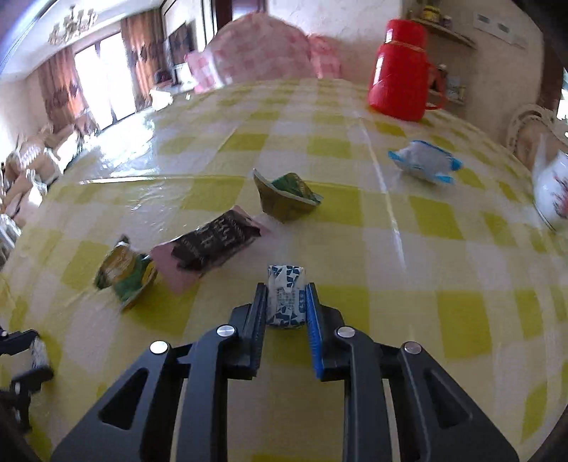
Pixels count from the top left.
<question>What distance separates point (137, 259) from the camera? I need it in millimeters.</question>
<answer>approx. 129 mm</answer>
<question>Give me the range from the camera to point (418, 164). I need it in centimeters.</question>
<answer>approx. 20.1 cm</answer>
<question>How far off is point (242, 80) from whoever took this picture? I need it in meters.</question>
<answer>approx. 0.812 m</answer>
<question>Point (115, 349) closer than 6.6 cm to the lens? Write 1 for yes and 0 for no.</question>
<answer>0</answer>
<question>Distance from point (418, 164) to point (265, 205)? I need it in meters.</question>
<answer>approx. 0.177 m</answer>
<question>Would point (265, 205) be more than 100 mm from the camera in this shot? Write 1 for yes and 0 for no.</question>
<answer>1</answer>
